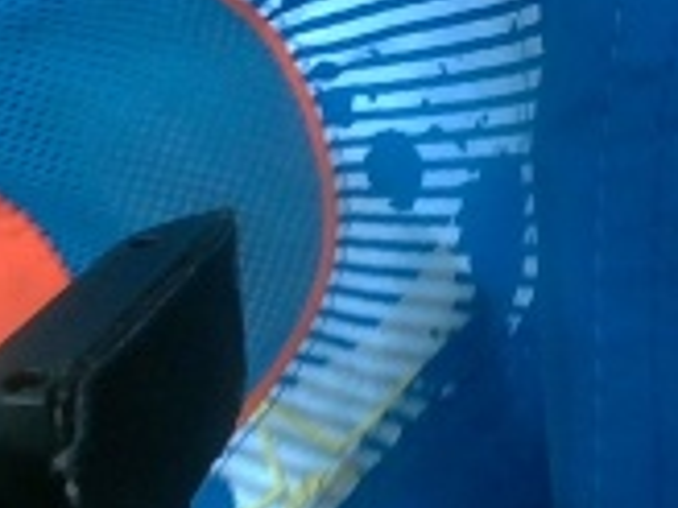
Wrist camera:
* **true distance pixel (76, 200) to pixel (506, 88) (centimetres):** 6.6
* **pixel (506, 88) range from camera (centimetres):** 13.4
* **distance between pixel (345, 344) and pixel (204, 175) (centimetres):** 3.2
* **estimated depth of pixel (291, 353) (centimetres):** 13.3
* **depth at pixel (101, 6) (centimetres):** 14.4
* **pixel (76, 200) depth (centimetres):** 14.0
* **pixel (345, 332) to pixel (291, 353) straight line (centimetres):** 0.9
